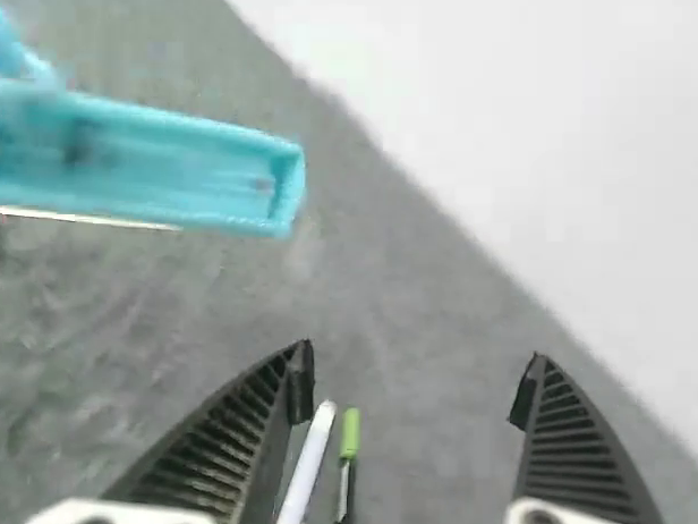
Estimate the distance from the camera to the point at (654,11).

35.8 cm

How do the point at (415,270) and the point at (388,145) compare, which is closer to the camera?

the point at (415,270)

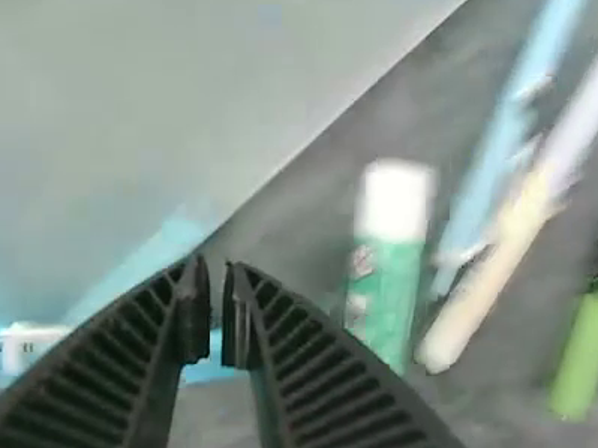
Estimate the distance from the camera to the point at (433,137).

21.4 cm

How do the point at (78,378) and the point at (501,15) compare, which is closer to the camera?

the point at (78,378)

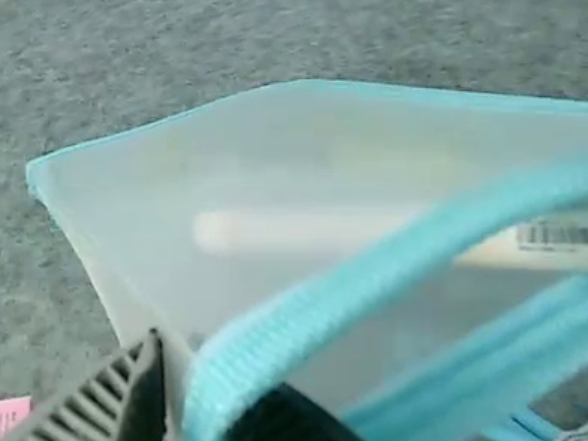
Estimate the distance from the camera to the point at (557,14).

29.9 cm

How do the point at (546,48) and the point at (331,323) compare, which is closer to the camera?

the point at (331,323)

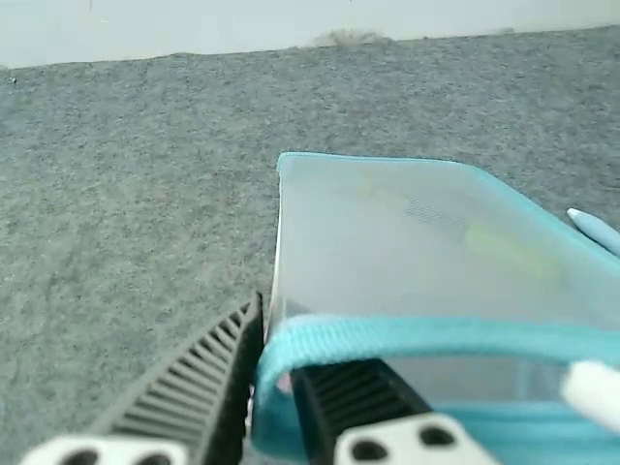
Estimate the distance from the camera to the point at (102,401).

19.9 cm

How do the point at (578,66) and the point at (294,440) compare, which is closer to the camera?

the point at (294,440)

